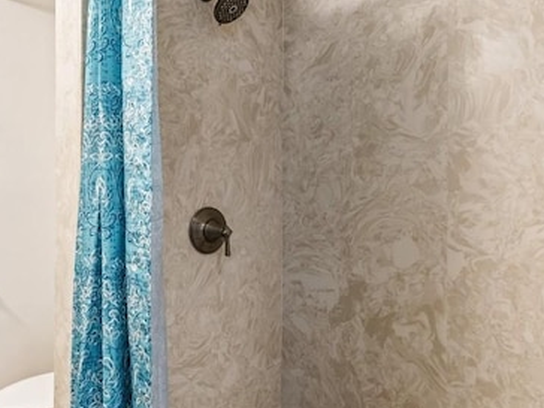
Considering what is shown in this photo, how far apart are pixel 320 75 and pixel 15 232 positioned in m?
1.55

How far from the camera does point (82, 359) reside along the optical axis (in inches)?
38.2

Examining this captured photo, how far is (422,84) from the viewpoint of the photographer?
1386mm

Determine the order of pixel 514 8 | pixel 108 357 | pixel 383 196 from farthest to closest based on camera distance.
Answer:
pixel 383 196 > pixel 514 8 > pixel 108 357

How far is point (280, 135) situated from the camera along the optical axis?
5.70 feet

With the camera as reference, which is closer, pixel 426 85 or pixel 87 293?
pixel 87 293

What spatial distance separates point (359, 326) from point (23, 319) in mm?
1559

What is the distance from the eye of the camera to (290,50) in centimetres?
173

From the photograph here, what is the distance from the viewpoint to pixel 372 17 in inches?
58.9

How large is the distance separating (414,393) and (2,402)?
4.77 feet

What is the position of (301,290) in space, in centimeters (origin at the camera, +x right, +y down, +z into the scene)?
(10, 33, 167)

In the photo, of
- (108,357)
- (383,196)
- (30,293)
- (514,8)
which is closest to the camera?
(108,357)

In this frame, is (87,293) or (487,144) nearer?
(87,293)

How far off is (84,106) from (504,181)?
3.67ft

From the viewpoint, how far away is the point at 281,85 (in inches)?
68.4

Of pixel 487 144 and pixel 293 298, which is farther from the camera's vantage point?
pixel 293 298

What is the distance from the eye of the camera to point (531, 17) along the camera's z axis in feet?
3.97

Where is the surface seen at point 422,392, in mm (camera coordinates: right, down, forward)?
(439, 561, 1351)

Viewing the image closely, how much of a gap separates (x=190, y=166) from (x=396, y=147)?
667 mm

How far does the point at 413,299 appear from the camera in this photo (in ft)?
4.53

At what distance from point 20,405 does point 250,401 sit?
86 centimetres

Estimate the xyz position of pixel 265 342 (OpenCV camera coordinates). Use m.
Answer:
(-0.03, 0.53, 1.66)

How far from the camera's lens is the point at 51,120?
205 cm
